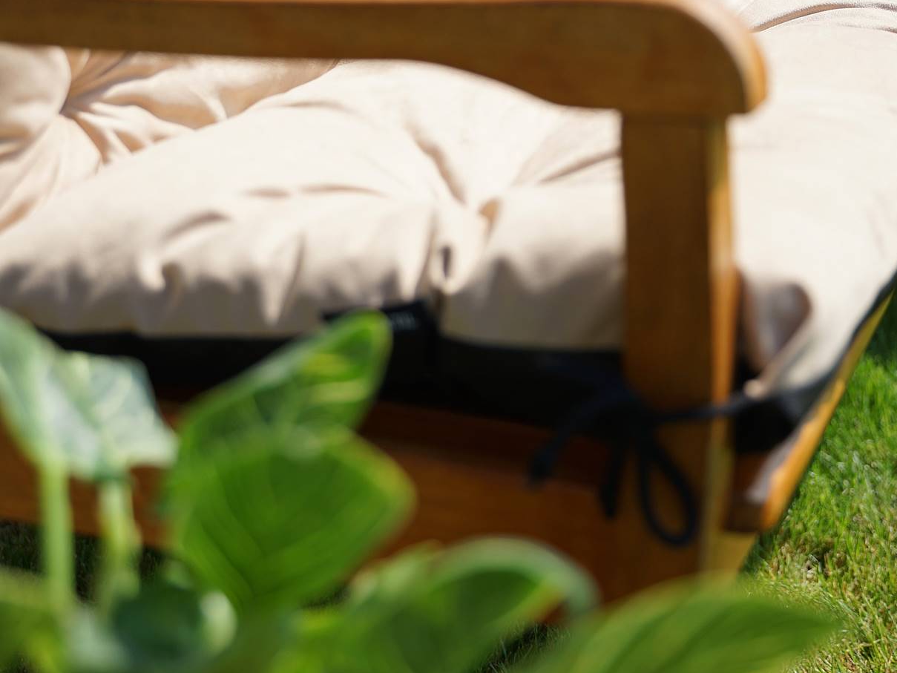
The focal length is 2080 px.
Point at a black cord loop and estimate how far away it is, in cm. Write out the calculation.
Pixel: (639, 444)
Edges: (567, 415), (695, 498)
Apparent size = √((695 - 567)² + (498 - 415)²) = 153 px
Physical size ≈ 9.6 cm
Distance = focal length · physical size / apparent size = 2080 · 9.6 / 153 = 130.5 cm
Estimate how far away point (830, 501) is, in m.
2.246
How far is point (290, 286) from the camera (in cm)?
139.1
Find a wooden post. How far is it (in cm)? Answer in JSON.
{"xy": [676, 343], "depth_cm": 130.3}
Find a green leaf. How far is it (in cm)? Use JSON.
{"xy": [422, 628], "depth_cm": 99.6}
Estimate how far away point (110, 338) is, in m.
1.436
